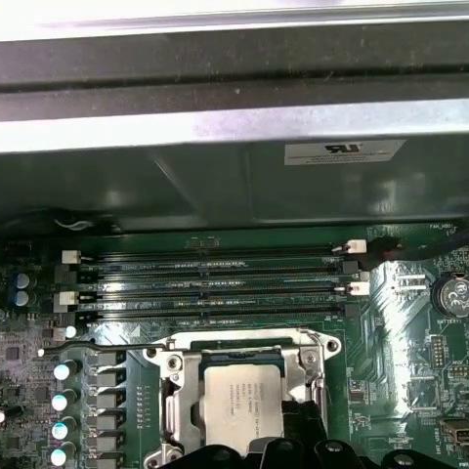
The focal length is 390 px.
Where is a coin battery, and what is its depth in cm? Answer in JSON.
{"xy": [456, 293], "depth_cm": 19.7}
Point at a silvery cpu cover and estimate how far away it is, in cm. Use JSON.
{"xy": [175, 396], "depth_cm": 18.9}
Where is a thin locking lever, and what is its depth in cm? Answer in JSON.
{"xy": [107, 347], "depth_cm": 20.0}
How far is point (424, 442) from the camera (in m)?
0.19
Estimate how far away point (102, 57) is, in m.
0.06
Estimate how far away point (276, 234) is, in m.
0.21
